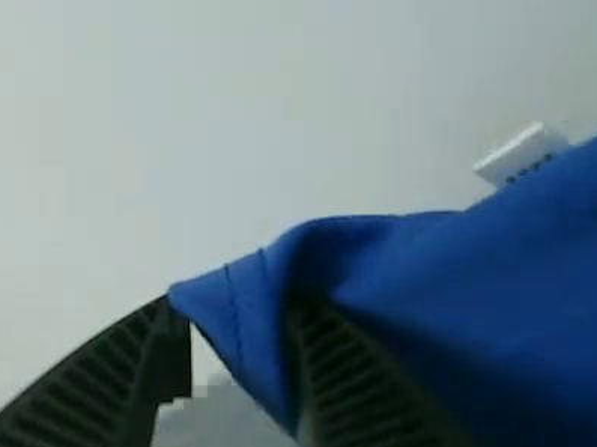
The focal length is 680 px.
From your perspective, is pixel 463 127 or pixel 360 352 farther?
pixel 463 127

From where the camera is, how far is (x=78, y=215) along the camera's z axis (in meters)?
0.539

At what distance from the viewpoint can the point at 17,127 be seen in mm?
495

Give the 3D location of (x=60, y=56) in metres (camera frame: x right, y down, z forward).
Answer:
(-0.173, -0.122, 0.476)

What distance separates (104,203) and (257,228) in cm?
13.0

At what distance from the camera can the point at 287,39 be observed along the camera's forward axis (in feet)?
1.649

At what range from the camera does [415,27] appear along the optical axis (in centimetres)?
51.8

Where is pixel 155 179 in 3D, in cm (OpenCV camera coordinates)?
(-11.5, -3.5, 53.7)

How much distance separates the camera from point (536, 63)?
551 mm

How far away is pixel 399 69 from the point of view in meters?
0.531

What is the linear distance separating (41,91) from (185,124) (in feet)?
0.363

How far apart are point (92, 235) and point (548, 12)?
39.8cm

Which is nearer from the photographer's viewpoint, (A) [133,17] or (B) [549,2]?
(A) [133,17]

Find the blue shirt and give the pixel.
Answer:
(533, 285)

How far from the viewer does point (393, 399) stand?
0.103 m

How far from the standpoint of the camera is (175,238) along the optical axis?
56.8cm

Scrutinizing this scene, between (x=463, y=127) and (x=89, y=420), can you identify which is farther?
(x=463, y=127)
